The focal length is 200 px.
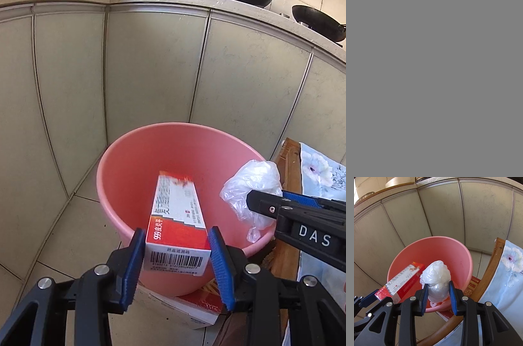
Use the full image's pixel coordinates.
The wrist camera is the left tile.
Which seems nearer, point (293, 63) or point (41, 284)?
point (41, 284)

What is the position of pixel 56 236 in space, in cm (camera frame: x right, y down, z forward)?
(-42.8, 22.4, 59.9)

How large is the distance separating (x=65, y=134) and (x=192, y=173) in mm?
473

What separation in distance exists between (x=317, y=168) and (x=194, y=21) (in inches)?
23.40

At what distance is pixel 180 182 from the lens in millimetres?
195

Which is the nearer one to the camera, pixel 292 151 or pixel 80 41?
pixel 292 151

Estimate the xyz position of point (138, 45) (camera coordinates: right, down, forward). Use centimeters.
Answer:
(-13.0, -47.8, 61.4)

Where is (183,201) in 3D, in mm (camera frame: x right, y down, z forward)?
(8, 23, 161)

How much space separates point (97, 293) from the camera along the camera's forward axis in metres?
0.06

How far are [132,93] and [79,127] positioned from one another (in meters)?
0.26

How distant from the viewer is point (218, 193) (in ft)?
1.13

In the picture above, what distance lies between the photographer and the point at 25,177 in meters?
0.42

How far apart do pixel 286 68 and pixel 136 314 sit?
3.153 ft

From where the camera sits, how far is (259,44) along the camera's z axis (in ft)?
1.74

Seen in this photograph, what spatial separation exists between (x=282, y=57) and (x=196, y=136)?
551 millimetres

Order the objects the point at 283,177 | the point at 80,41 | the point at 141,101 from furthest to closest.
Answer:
the point at 141,101
the point at 80,41
the point at 283,177

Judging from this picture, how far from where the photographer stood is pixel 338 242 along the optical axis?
6.0 cm

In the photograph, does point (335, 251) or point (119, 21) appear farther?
point (119, 21)

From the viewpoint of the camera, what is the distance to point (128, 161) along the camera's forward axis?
0.27 metres

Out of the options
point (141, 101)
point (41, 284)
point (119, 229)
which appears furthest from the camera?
point (141, 101)

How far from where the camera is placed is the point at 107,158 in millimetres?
222

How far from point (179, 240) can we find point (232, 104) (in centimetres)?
70.3

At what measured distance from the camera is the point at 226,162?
1.023 ft
